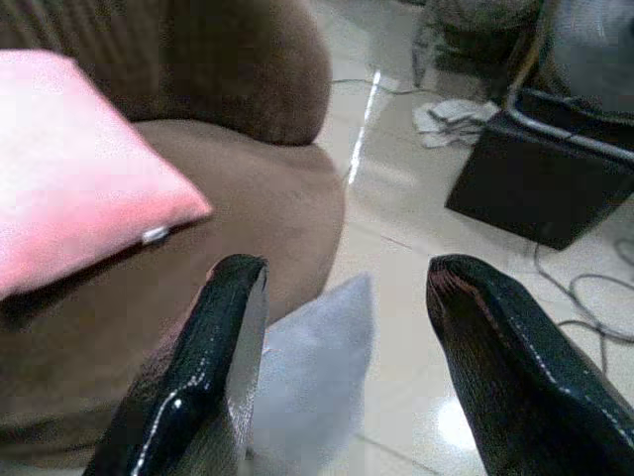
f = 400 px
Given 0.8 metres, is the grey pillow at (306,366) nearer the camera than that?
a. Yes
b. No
a
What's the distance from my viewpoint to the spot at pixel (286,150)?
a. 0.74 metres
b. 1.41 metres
a
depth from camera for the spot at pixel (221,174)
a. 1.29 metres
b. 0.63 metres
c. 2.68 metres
b
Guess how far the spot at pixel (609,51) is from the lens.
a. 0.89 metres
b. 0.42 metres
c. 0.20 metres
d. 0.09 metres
a
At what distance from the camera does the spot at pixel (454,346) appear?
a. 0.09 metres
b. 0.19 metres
a
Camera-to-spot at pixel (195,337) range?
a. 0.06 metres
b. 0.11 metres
a
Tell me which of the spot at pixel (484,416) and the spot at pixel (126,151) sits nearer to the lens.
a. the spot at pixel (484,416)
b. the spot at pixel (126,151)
a
